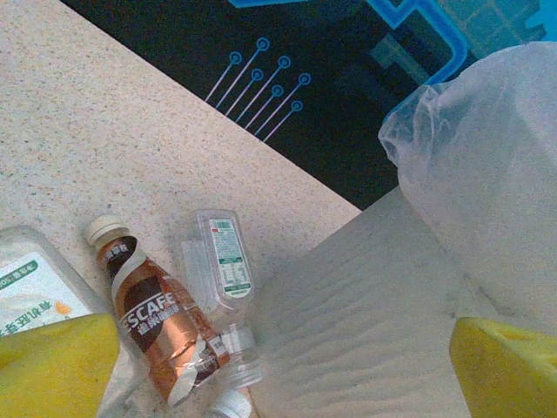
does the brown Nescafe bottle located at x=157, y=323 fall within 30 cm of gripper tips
Yes
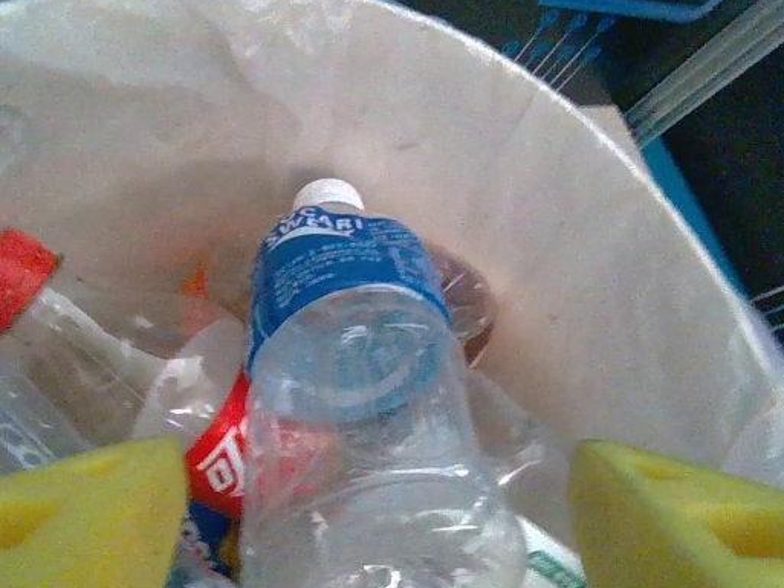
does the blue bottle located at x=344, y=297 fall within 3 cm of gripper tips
No
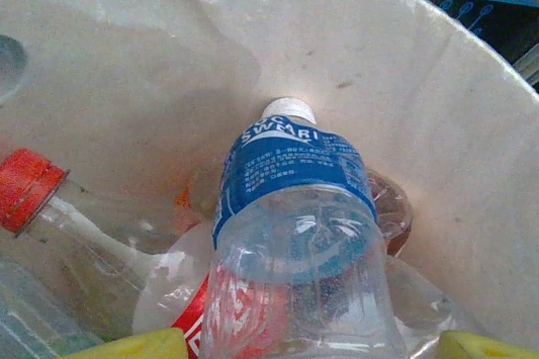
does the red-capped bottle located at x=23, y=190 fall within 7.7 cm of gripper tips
No
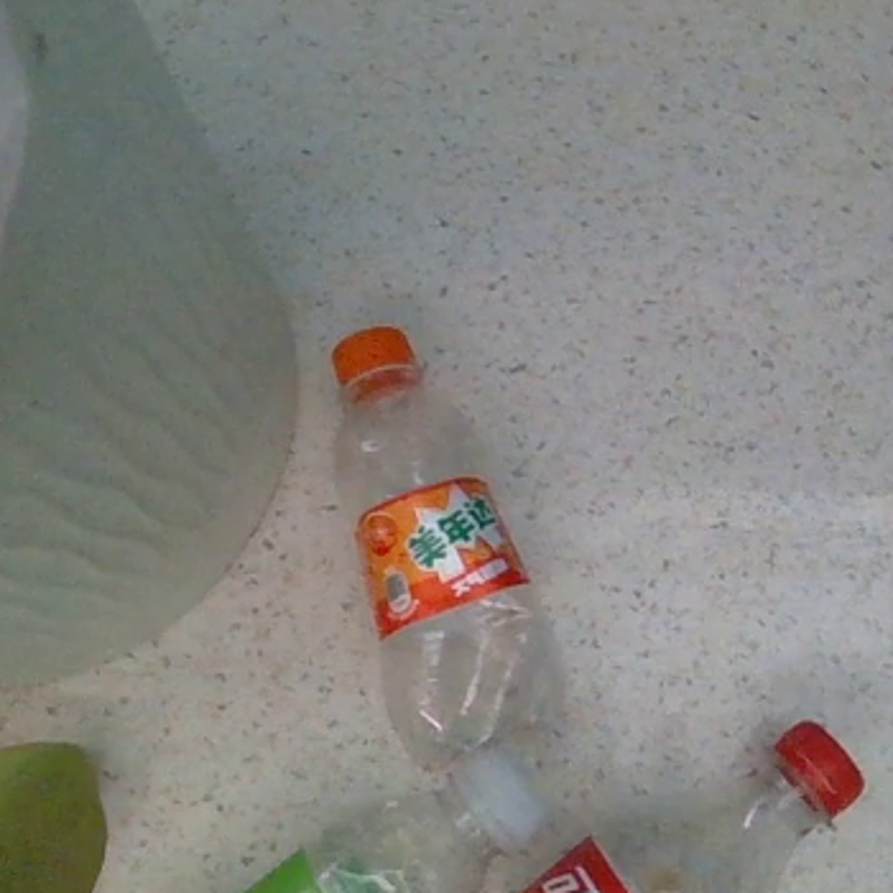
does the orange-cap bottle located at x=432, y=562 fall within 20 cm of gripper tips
No
